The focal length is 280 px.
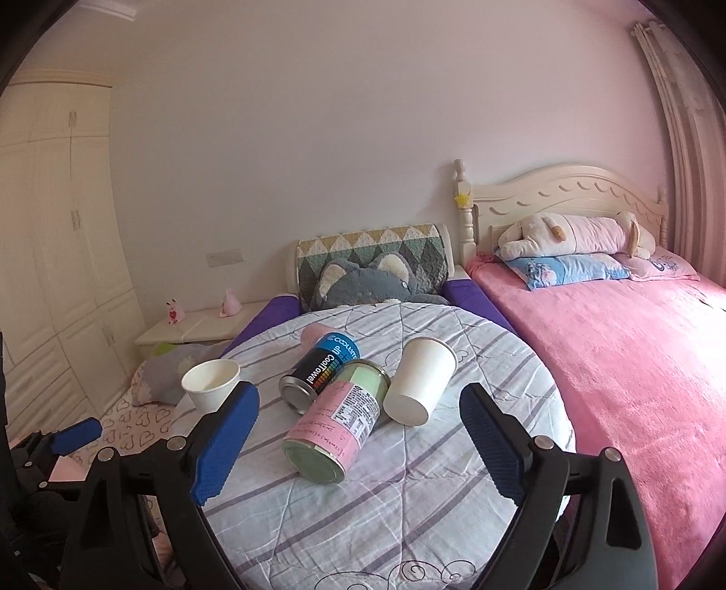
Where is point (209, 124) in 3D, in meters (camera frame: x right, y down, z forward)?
(-0.845, -1.071, 1.172)

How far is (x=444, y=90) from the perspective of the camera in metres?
1.018

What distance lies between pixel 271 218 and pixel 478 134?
1160 mm

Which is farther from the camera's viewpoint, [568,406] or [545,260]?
[545,260]

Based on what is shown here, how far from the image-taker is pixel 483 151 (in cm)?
113.1

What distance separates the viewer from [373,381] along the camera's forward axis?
301 mm

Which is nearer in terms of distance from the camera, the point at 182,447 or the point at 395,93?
the point at 182,447

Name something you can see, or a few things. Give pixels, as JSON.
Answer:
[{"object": "pink bed", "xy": [635, 363]}]

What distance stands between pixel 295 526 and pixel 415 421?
0.167 metres

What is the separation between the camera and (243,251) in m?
1.469

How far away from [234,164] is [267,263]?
0.600 metres

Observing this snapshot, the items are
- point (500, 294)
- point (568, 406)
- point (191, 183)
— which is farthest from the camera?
point (191, 183)

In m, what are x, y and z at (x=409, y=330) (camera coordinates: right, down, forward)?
(0.094, 0.034, 0.502)

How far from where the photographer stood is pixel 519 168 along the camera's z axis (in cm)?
113.4

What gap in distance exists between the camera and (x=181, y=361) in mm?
1099

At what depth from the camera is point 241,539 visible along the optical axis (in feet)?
0.572

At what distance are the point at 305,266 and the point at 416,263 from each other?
0.498 metres

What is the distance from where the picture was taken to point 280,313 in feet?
3.597
